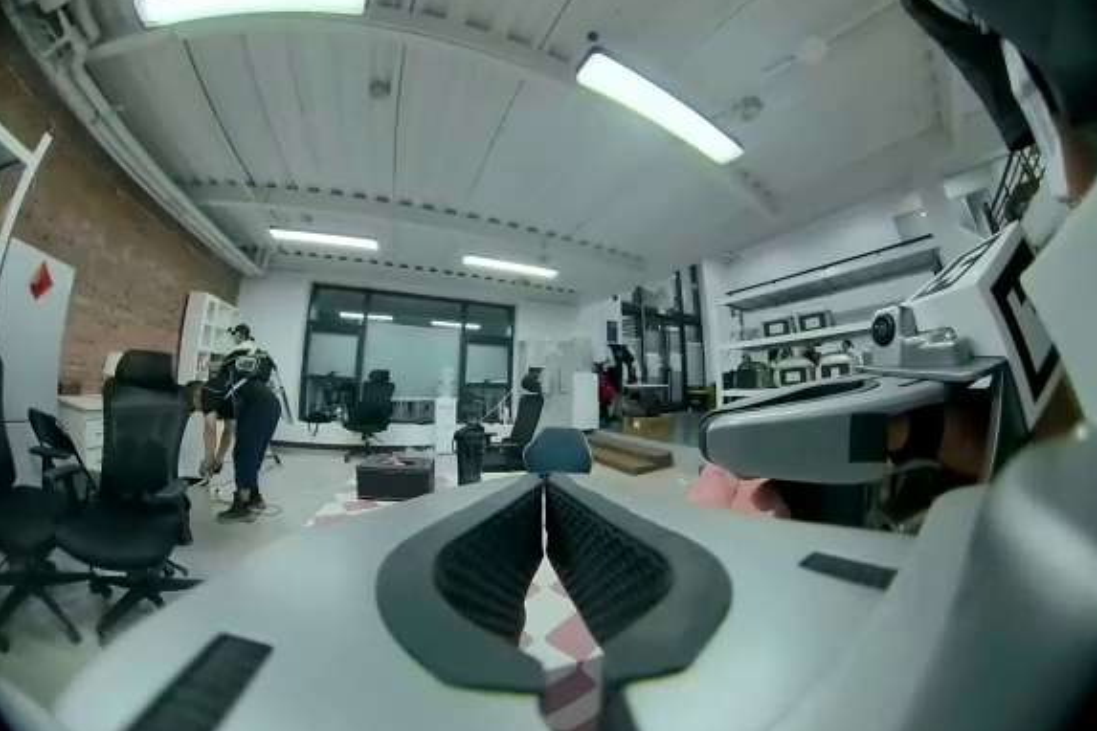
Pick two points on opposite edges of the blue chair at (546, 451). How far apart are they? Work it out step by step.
Actual size ≈ 44.8 cm
Endpoints: (522, 454), (589, 448)
Size in pixels = √((589 − 522)² + (454 − 448)²) = 67 px
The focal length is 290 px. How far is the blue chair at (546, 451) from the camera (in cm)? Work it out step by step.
Distance from the camera = focal length × actual size ÷ size in pixels = 290 × 44.8 ÷ 67 = 193.9 cm
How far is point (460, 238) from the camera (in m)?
3.651
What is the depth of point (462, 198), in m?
2.784
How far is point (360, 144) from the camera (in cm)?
191.5
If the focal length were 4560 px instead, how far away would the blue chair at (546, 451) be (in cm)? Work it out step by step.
Distance from the camera = focal length × actual size ÷ size in pixels = 4560 × 44.8 ÷ 67 = 3049.1 cm
